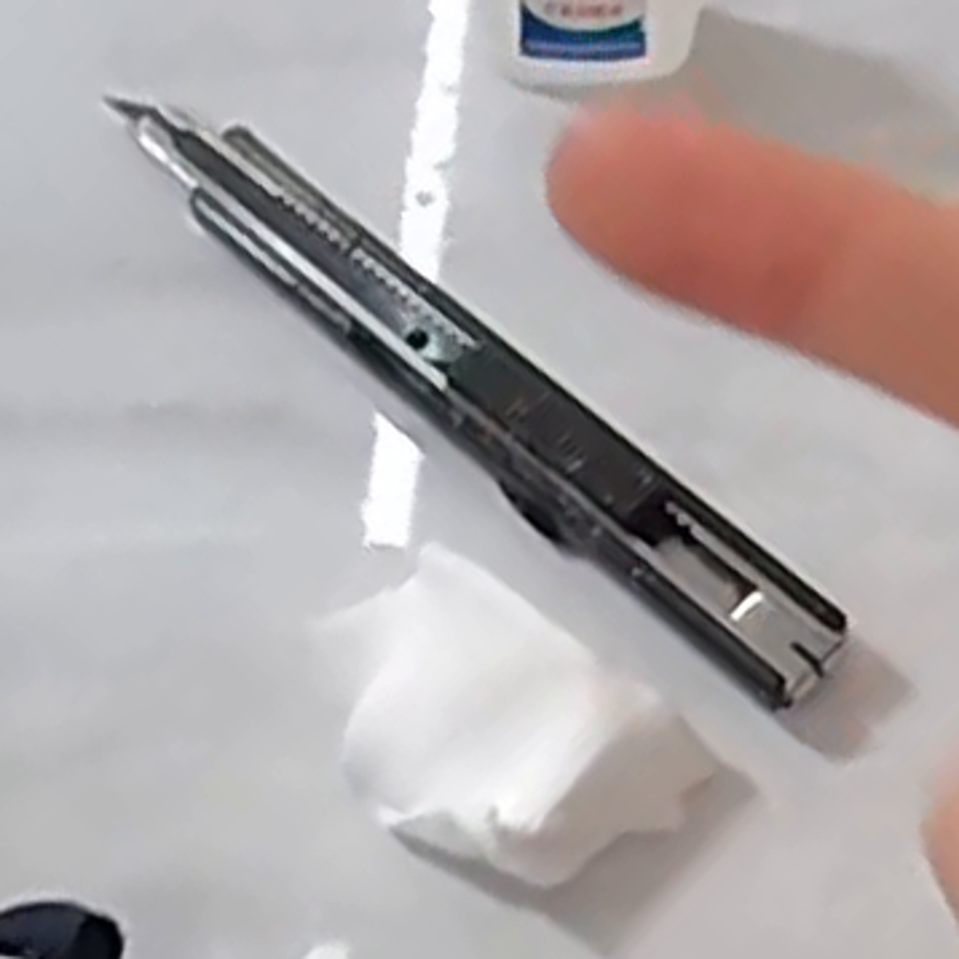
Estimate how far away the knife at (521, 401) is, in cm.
24.1
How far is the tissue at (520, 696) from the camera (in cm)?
21.2
